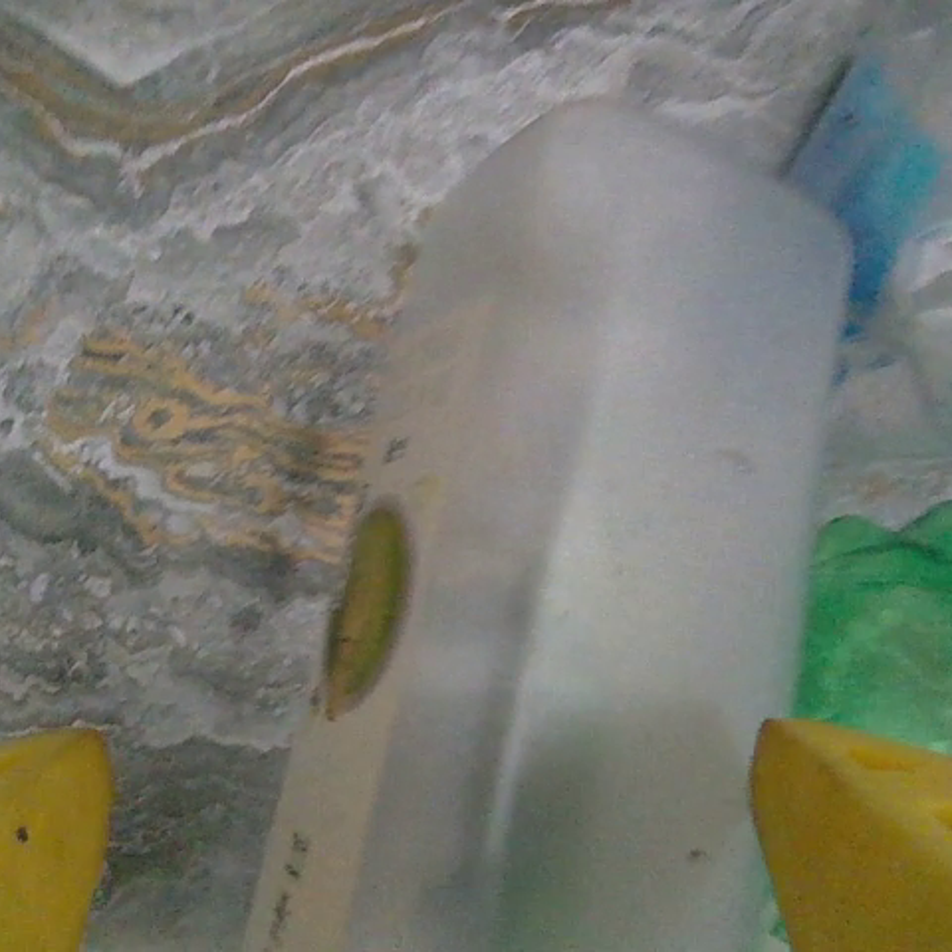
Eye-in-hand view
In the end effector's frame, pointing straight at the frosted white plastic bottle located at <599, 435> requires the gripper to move up.
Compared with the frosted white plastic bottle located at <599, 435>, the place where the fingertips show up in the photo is lower.
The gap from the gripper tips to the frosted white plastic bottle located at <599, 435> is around 4.5 centimeters.
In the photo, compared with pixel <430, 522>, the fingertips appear lower.
